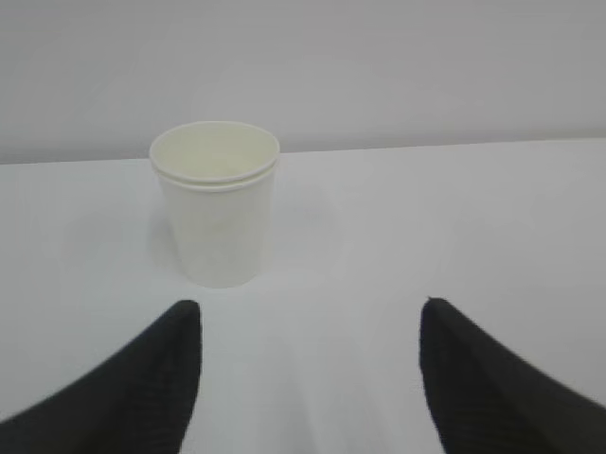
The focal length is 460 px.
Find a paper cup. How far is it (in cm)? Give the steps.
Position in the image: (213, 165)
Edges: (214, 121), (214, 287)
Apparent size = 287 - 121 = 166 px
Actual size: about 10.5 cm
Depth = focal length * actual size / apparent size = 460 * 10.5 / 166 = 29.1 cm
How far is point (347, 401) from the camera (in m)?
0.229
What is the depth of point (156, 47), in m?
0.396
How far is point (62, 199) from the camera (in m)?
0.367
